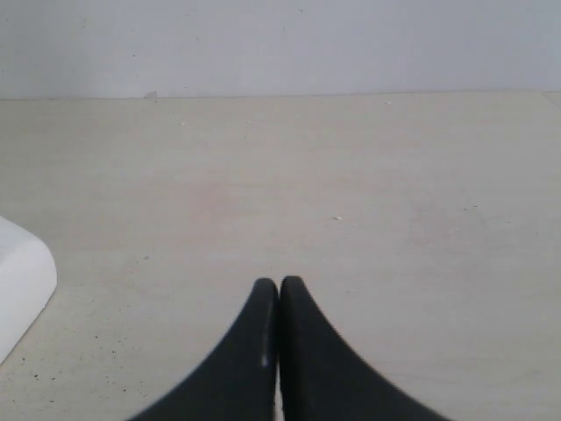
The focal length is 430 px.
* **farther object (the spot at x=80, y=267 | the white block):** the spot at x=80, y=267
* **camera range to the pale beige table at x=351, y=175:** 49.4 cm
